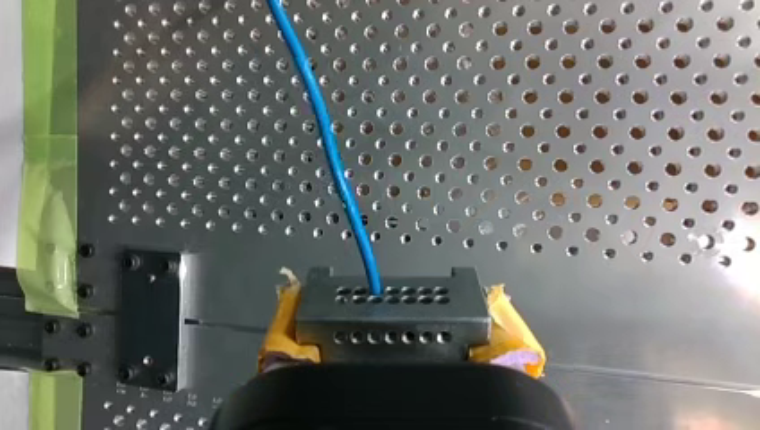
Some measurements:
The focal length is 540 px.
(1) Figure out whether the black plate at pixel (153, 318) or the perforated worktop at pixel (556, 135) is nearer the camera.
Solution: perforated worktop
